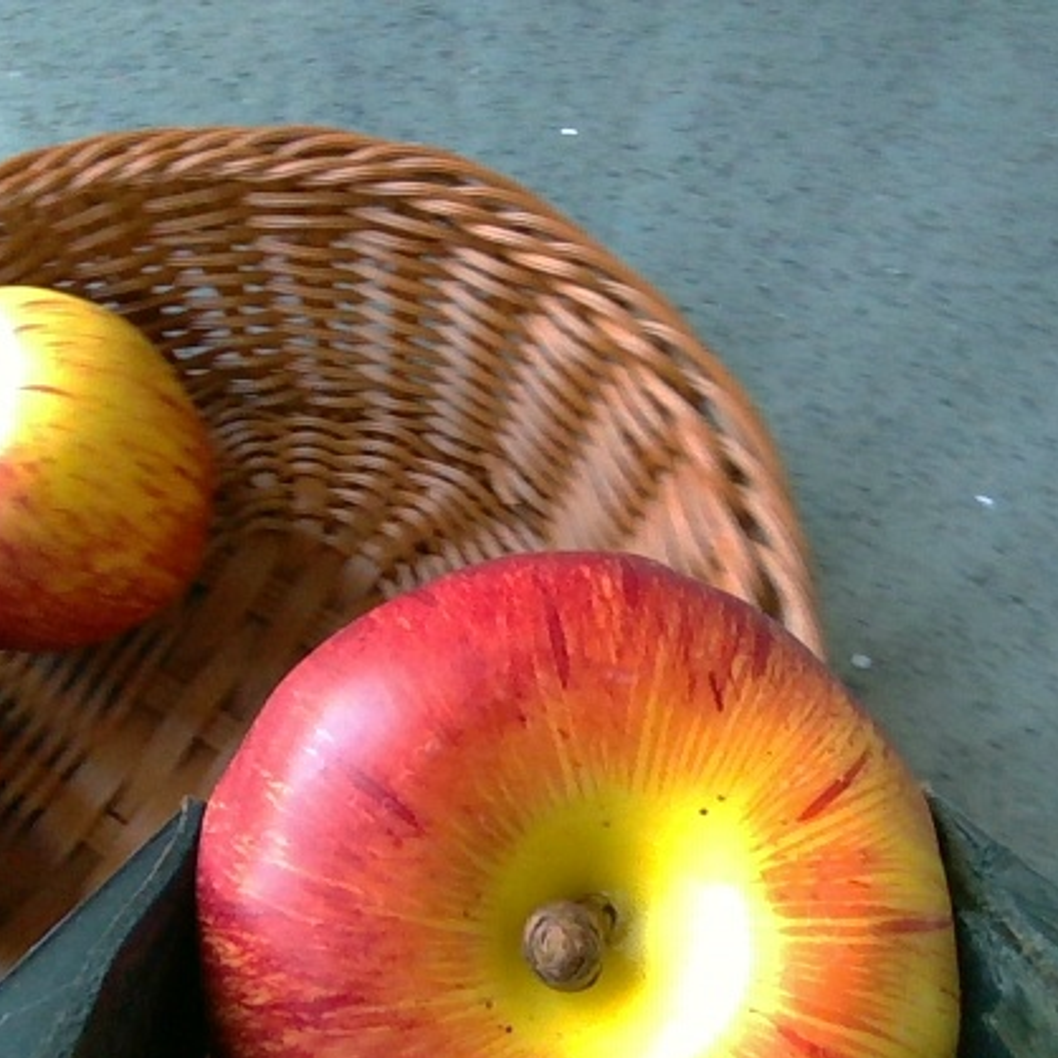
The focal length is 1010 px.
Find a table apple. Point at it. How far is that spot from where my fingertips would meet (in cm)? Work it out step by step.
Where the fingertips would meet: at (553, 833), depth ≈ 10.2 cm
Table apple: at (575, 899), depth ≈ 8.0 cm
Forward = object depth - fingertip depth = 8.0 - 10.2 = -2.2 cm
Right of the fingertips ≈ 0.0 cm
Down from the fingertips ≈ 0.1 cm
Distance = √(forward² + right² + down²) = √((-2.2)² + 0.0² + 0.1²) = 2.2 cm
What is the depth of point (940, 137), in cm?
31.3
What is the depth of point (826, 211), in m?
0.302
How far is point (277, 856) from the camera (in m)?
0.078
